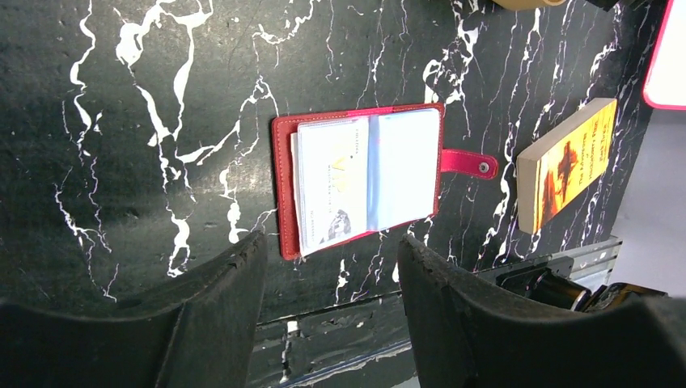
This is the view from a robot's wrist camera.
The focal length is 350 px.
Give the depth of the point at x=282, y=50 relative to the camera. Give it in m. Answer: 0.218 m or so.
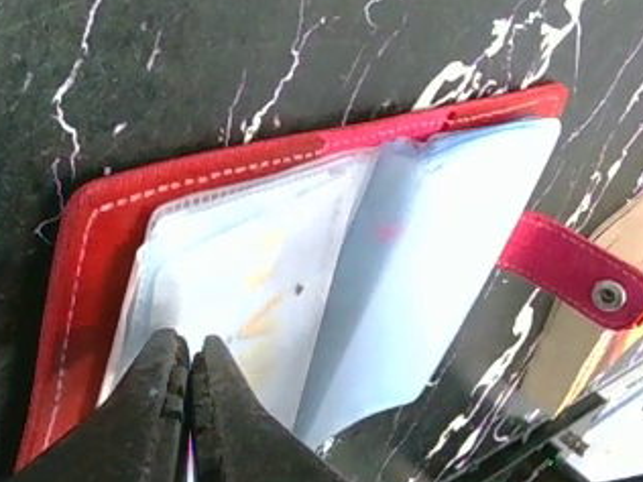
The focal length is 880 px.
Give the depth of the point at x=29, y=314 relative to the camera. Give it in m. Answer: 0.139 m or so.
